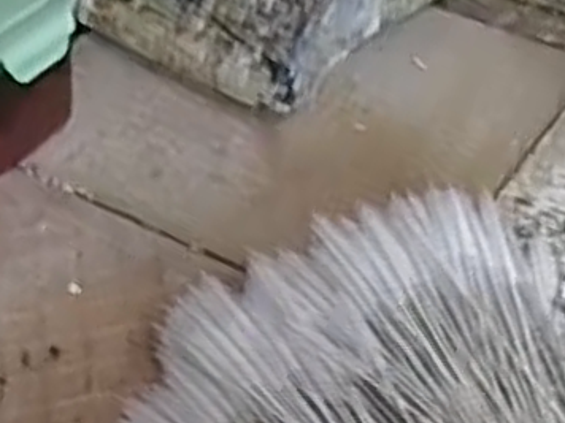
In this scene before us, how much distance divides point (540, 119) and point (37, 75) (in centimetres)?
36.5

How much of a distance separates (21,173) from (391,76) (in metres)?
0.293

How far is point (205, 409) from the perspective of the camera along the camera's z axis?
62.9 cm

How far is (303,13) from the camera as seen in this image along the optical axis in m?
0.804

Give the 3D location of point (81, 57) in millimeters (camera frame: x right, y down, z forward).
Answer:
(-157, -121, 892)

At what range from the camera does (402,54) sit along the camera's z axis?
0.906m

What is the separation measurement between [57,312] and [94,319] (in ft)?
0.080

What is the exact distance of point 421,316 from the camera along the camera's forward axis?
1.997 feet

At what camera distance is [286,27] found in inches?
31.93

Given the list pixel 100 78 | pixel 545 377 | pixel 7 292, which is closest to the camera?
pixel 545 377

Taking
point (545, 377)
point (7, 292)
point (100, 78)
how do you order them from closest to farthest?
point (545, 377), point (7, 292), point (100, 78)

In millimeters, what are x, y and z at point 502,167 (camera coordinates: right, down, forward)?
(157, -32, 787)

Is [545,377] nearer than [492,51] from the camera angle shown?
Yes

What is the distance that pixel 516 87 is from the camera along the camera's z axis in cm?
86.2

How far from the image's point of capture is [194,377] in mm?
642

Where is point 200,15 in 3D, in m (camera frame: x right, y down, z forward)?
(-0.061, -0.148, 0.849)

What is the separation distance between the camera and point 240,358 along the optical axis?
60.6cm

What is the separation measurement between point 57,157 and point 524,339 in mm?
373

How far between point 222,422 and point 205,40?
0.328m

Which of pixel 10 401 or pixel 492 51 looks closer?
pixel 10 401

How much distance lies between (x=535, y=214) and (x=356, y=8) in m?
0.204

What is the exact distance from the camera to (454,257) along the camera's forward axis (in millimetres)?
644
